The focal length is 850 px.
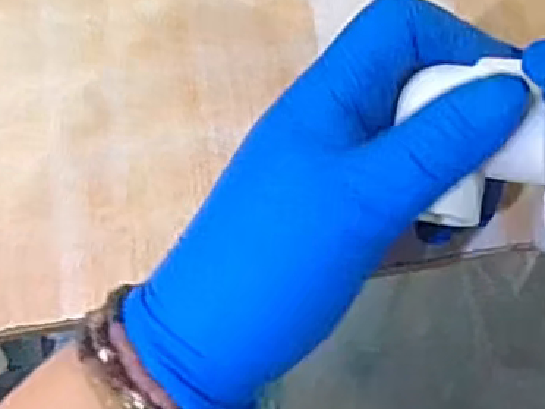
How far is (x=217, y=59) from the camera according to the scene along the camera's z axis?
318 mm

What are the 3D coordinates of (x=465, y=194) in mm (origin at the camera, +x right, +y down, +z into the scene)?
(51, -3, 223)

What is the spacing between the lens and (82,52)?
1.054 ft

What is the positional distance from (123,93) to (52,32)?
0.120 feet

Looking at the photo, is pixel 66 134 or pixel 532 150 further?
pixel 66 134

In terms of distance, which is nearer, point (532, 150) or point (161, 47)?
point (532, 150)

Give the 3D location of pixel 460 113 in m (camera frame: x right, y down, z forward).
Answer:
(0.046, -0.022, 0.205)

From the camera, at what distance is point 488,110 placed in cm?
20.5

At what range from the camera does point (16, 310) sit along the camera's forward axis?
306mm

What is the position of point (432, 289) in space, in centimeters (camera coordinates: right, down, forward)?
(12.3, 6.5, 65.3)

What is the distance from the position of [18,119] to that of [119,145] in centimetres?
3.8

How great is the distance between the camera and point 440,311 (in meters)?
0.651

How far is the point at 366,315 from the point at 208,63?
0.391m

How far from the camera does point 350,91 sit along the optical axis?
0.225 metres

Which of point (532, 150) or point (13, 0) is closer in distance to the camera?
point (532, 150)

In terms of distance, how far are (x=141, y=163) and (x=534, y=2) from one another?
156 millimetres

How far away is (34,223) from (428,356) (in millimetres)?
414

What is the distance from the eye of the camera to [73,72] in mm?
320

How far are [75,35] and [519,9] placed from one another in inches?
6.50

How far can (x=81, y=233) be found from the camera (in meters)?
0.310

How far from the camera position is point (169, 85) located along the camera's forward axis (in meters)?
0.317
